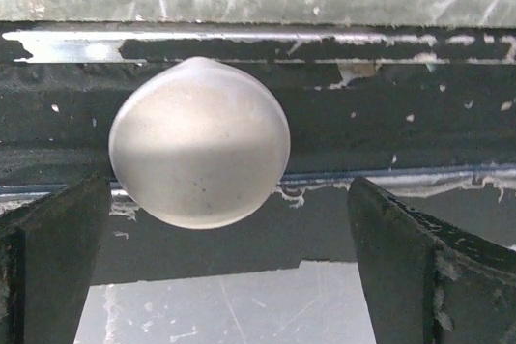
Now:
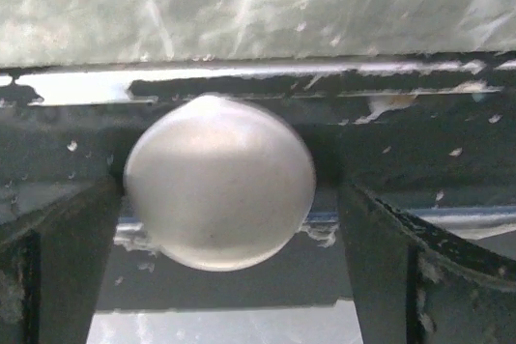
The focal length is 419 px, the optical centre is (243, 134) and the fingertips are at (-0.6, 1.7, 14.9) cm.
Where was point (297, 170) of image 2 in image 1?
[278, 134]
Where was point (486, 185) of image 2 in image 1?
[433, 148]
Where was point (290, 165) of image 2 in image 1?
[273, 129]
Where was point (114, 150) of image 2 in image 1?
[99, 112]
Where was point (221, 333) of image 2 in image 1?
[189, 302]
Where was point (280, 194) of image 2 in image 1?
[262, 158]
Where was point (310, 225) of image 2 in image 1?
[284, 186]
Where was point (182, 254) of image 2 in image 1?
[162, 219]
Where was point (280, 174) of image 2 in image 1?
[264, 138]
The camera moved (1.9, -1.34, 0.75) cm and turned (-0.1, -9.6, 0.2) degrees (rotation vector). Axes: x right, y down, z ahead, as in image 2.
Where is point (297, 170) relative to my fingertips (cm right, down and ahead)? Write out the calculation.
Match in image 1: (278, 134)
Lens distortion: small
Without the rotation = (278, 134) rotated by (0.1, 9.6, -0.2) degrees = (350, 133)
Parallax in x = 350 − 297 = 53 px
Pixels from centre = 350 − 243 = 107 px
Depth = (focal length × move right − pixels from centre × move ahead) ÷ parallax = (419 × 1.9 − 107 × 0.75) ÷ 53 = (796.1 − 80.25) ÷ 53 = 715.85 ÷ 53 = 13.5 cm
Right of the camera = (x − centre x) × depth ÷ focal length = (297 − 243) × 13.5 ÷ 419 = 1.7 cm
Down from the camera = (y − centre y) × depth ÷ focal length = (170 − 134) × 13.5 ÷ 419 = 1.2 cm
Offset = (right, down, depth) − fingertips = (1.7, 1.2, 13.5) − (-0.6, 1.7, 14.9) = (2.3, -0.5, -1.4) cm
Between the fingers? maybe
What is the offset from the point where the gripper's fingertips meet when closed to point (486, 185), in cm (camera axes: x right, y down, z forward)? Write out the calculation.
Match in image 1: (433, 148)
Lens distortion: small
Without the rotation = (433, 148) rotated by (0.1, 9.6, -0.2) degrees = (526, 148)
Parallax in x = 526 − 486 = 40 px
Pixels from centre = 526 − 243 = 283 px
Depth = (focal length × move right − pixels from centre × move ahead) ÷ parallax = (419 × 1.9 − 283 × 0.75) ÷ 40 = (796.1 − 212.25) ÷ 40 = 583.85 ÷ 40 = 14.6 cm
Right of the camera = (x − centre x) × depth ÷ focal length = (486 − 243) × 14.6 ÷ 419 = 8.5 cm
Down from the camera = (y − centre y) × depth ÷ focal length = (185 − 134) × 14.6 ÷ 419 = 1.8 cm
Offset = (right, down, depth) − fingertips = (8.5, 1.8, 14.6) − (-0.6, 1.7, 14.9) = (9.1, 0.1, -0.3) cm
Between the fingers? no
